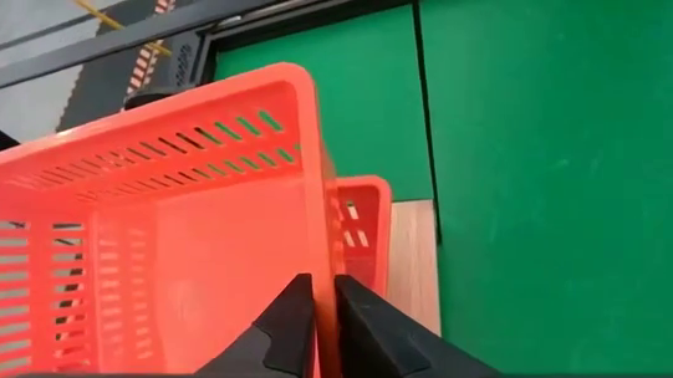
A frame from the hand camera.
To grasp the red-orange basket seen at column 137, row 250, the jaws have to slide left.
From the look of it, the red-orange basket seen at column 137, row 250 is 20.3 cm from the camera.
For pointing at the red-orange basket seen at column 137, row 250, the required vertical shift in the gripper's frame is down.
